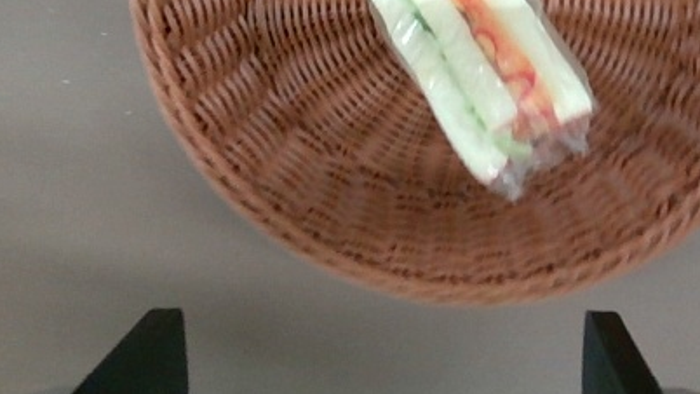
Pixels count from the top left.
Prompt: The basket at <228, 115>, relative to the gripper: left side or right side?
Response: My answer: left.

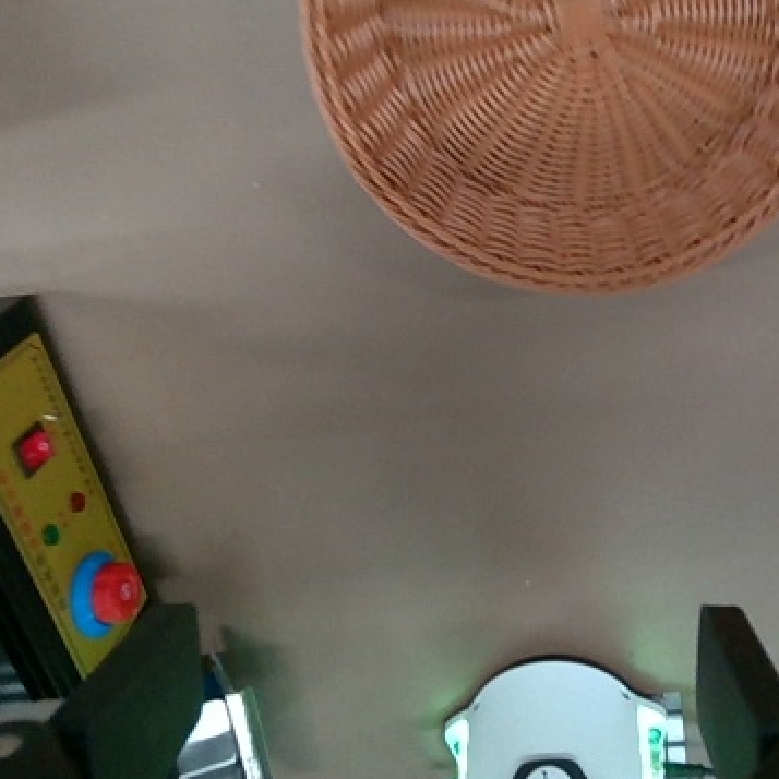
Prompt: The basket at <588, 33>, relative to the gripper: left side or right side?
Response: My answer: right.

